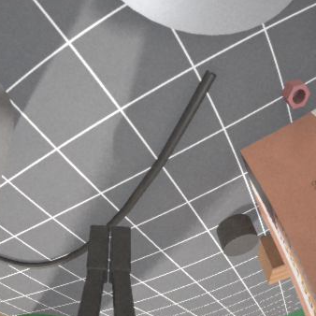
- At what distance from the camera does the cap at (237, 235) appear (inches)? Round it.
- 7 inches
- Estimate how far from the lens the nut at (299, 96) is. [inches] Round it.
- 5 inches
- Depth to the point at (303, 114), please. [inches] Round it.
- 6 inches
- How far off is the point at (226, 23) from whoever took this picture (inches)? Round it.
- 4 inches
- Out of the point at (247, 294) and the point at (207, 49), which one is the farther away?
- The point at (247, 294)
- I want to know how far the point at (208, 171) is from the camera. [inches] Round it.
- 6 inches
